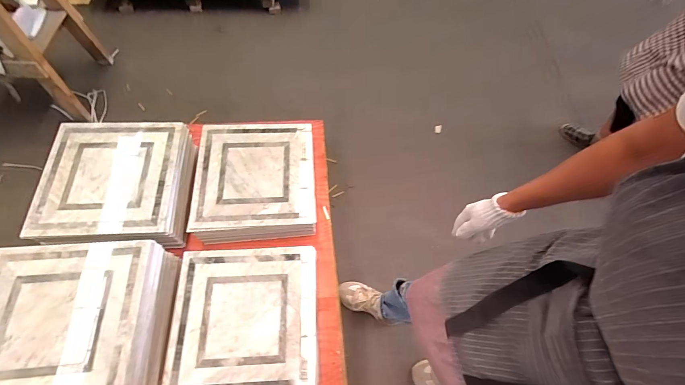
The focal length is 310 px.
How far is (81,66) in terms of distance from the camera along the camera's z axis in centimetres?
156.2

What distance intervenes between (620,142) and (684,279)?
0.816 feet

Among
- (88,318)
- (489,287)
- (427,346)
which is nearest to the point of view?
(489,287)

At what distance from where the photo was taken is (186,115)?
166.8cm

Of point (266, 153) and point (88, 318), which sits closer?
point (88, 318)

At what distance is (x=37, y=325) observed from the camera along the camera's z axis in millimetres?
781

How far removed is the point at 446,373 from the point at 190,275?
74.0cm

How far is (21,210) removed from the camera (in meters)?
1.254

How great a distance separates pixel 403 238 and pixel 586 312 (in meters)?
0.960

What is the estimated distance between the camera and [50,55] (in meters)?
1.470

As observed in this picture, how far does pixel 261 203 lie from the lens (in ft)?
3.429

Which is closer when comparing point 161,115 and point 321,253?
point 321,253

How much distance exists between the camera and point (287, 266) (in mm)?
957

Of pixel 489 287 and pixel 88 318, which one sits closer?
pixel 489 287

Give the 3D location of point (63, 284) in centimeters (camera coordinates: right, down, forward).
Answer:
(-74.0, 24.4, 82.7)

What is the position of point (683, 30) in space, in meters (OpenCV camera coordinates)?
(1.105, -0.527, 1.010)

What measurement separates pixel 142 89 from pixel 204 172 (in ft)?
2.547

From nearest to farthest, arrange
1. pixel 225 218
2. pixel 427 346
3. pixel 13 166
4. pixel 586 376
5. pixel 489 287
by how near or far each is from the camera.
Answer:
pixel 586 376
pixel 489 287
pixel 427 346
pixel 225 218
pixel 13 166

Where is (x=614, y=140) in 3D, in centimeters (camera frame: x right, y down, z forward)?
(32.5, -6.2, 37.2)

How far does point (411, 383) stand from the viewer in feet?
3.623

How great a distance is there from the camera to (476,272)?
0.580 m

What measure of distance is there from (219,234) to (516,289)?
0.880m

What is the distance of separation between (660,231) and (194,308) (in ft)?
3.276
